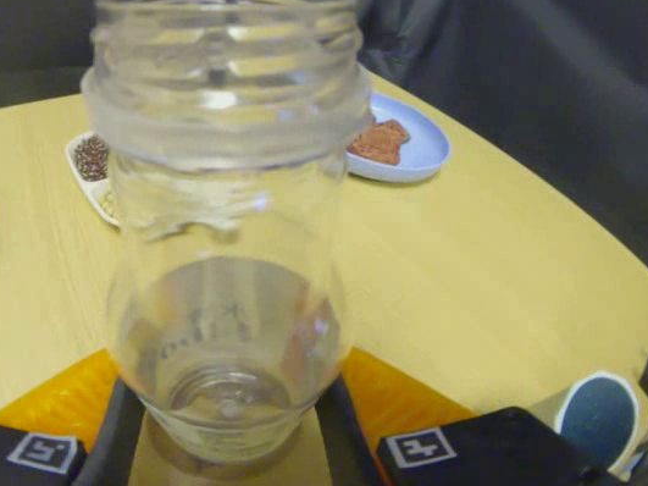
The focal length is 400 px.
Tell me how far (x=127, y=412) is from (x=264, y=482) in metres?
0.110

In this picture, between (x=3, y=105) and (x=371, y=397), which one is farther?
(x=3, y=105)

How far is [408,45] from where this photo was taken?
2.798 ft

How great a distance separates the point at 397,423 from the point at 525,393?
211mm

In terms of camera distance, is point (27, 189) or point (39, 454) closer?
point (39, 454)

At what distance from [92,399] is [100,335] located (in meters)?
0.123

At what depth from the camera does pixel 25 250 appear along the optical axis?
223mm

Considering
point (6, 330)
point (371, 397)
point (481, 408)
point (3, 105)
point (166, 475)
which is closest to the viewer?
point (371, 397)

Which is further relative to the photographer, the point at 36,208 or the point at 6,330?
the point at 36,208

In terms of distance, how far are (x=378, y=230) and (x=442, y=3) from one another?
0.872 m

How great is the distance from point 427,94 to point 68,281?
3.460 ft

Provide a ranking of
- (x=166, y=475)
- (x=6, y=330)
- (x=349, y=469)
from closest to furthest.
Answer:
(x=349, y=469) → (x=166, y=475) → (x=6, y=330)

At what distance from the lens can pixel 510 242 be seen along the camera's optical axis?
1.293ft

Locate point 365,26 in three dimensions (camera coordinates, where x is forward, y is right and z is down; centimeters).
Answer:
(74.2, 11.4, -52.2)

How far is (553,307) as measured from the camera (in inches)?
12.92

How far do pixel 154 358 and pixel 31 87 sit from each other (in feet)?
1.887

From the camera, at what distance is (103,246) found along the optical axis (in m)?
0.251

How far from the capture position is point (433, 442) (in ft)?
0.261

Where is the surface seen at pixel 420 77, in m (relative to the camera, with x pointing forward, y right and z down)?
(0.978, 0.282, -0.493)

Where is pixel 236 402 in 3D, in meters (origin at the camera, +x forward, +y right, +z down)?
(0.097, -0.021, 0.049)

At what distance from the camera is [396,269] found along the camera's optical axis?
319 millimetres

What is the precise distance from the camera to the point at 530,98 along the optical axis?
892 mm

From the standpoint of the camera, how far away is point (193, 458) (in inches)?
6.43
